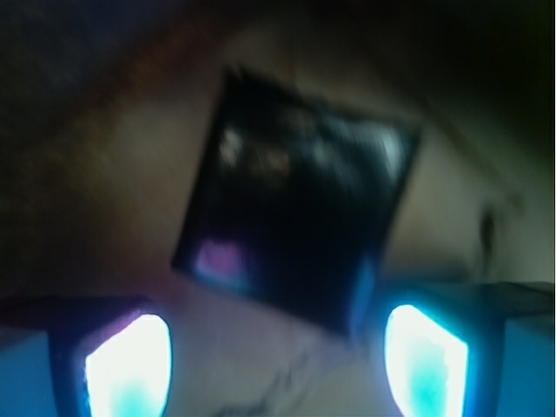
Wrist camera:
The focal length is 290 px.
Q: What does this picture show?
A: It shows a dark, blurry view of a shiny black square-shaped object lying on a surface, with brightly lit gripper fingers at the bottom corners.
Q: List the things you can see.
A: A black square-shaped object, two glowing gripper fingers and a dim, marked surface.
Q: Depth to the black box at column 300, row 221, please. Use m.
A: 0.083 meters
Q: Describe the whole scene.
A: The scene is dim and blurred, with a glossy black object sitting tilted on a brownish-grey surface that has some dark marks. Two gripper fingers come in from the lower left and lower right, glowing white and cyan with a touch of purple on the left one. The upper part of the view fades into darkness.
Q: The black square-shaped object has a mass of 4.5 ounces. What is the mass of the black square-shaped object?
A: 4.5 ounces
